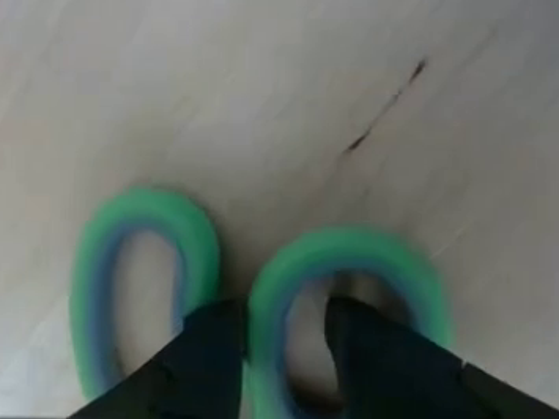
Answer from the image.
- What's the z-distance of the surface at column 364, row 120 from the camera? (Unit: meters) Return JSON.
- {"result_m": 0.088}
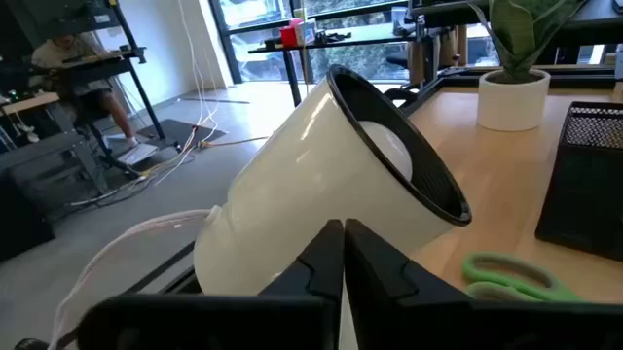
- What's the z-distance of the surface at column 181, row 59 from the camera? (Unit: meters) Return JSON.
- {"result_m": 4.349}
